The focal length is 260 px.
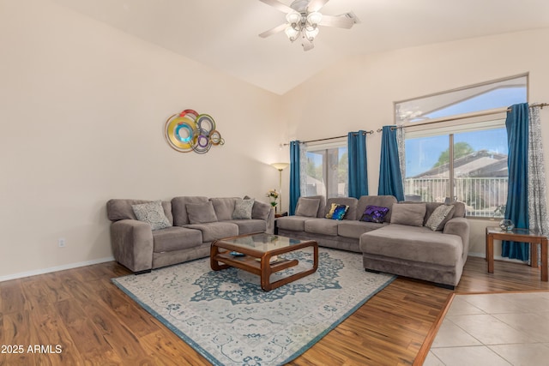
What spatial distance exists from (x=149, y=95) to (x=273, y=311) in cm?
383

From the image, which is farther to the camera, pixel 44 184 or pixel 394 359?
pixel 44 184

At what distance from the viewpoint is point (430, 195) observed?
4508 mm

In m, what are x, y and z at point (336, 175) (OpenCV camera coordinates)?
(1.39, -0.17, 5.85)

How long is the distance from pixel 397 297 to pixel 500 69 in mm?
3650

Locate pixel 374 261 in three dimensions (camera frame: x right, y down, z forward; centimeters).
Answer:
(120, 94, 314)

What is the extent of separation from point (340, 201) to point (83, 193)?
4.07 metres

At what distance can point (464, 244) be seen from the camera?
3.03 m

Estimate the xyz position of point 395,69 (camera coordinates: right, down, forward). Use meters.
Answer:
(2.21, -2.06, 4.77)

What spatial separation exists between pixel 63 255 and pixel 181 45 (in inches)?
142

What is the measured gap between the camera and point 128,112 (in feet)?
13.3

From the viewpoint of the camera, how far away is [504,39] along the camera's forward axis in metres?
3.73

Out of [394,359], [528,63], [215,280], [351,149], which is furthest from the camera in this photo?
[351,149]

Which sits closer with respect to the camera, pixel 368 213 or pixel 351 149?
pixel 368 213

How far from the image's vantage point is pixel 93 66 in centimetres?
370

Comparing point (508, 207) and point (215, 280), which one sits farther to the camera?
point (508, 207)

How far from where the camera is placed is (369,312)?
2225mm

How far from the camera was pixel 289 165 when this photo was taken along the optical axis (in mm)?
6355

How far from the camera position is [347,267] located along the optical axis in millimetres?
3396

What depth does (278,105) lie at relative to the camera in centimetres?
670

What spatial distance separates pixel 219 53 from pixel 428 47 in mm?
3599

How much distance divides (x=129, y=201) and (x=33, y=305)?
5.59ft

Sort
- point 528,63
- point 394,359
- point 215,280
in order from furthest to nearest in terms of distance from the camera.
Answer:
point 528,63, point 215,280, point 394,359
